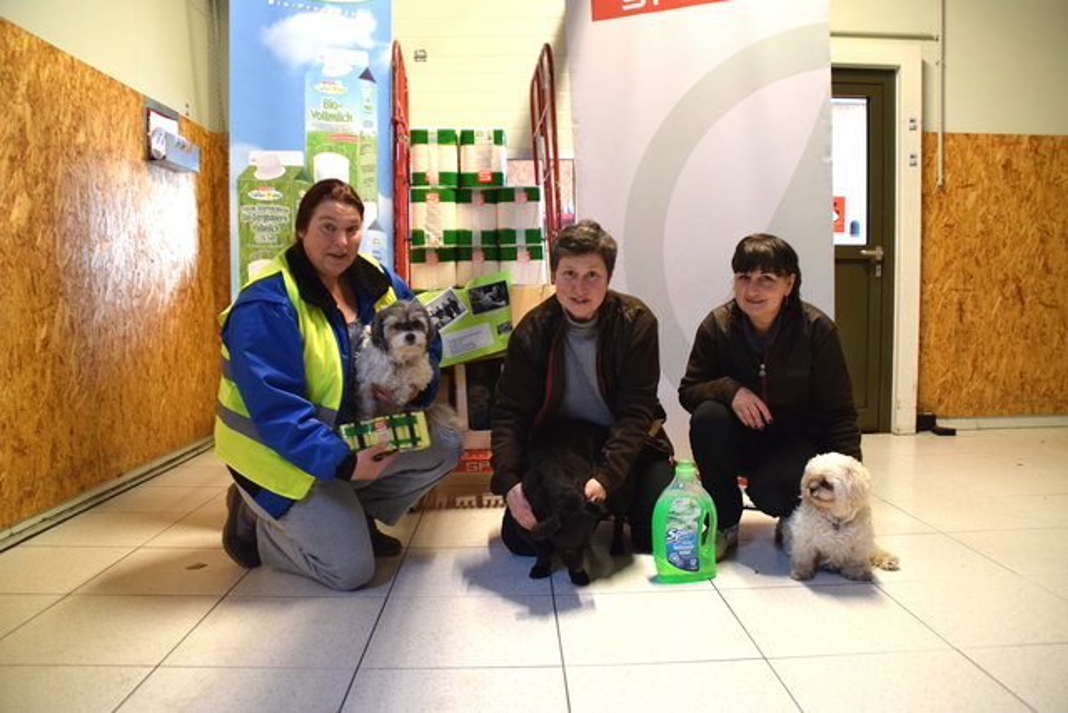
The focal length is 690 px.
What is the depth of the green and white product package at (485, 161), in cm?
302.9
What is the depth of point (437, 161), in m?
3.041
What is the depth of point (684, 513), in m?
1.933
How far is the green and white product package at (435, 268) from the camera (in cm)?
302.5
